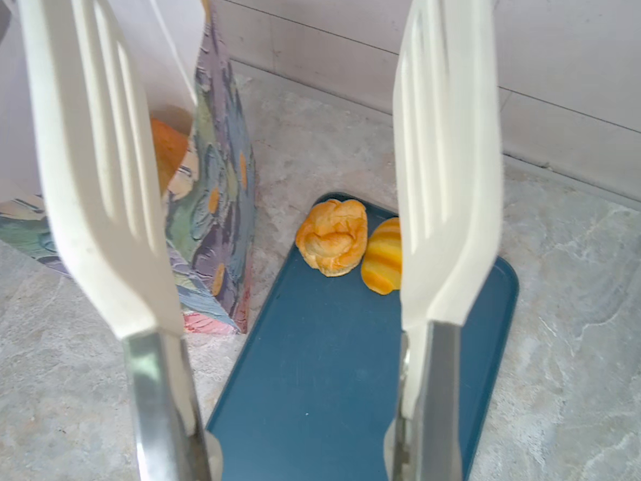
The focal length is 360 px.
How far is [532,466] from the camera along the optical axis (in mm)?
376

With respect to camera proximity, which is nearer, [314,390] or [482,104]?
[482,104]

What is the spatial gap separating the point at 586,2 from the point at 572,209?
221mm

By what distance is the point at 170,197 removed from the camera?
19.1cm

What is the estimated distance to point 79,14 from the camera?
2.65 inches

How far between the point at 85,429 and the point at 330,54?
547mm

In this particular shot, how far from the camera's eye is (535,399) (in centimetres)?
40.4

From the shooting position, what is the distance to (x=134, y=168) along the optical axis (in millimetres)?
71

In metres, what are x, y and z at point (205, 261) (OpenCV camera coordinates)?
(-0.083, 0.015, 0.255)

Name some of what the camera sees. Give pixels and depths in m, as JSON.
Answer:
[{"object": "puffy roll", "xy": [334, 237], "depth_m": 0.419}, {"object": "striped pastry", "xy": [381, 265], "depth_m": 0.418}]

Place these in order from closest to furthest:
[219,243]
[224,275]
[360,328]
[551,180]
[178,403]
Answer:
[178,403] < [219,243] < [224,275] < [360,328] < [551,180]

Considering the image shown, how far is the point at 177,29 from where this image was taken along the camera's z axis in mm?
316

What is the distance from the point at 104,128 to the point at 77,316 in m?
0.46

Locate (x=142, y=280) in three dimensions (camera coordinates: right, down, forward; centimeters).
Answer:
(-3.1, 0.7, 6.1)

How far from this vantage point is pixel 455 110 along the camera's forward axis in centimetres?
7.1

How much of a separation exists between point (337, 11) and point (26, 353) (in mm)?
548

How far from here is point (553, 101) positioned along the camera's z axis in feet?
1.56

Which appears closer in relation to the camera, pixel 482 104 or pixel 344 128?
pixel 482 104
